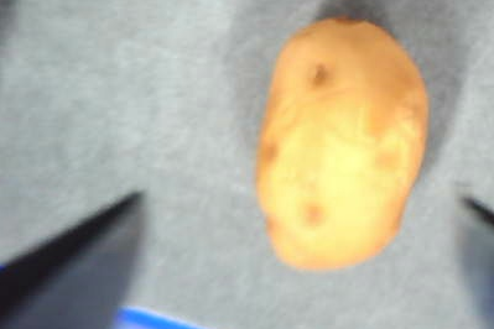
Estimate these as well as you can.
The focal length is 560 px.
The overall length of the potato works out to 9 cm.
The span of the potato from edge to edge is 6 cm.
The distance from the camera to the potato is 18 cm.
